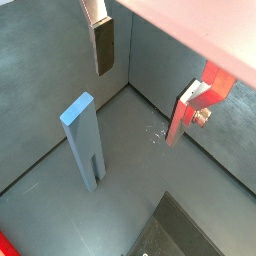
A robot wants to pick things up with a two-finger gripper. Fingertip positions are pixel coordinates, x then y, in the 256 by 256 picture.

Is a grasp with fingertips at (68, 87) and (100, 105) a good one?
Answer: No

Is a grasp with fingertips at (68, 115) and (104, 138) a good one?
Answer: Yes

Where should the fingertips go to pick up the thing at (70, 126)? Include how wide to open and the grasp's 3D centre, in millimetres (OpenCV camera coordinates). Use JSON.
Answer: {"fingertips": [[57, 136], [104, 114]], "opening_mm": 62, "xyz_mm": [-56, -4, 204]}

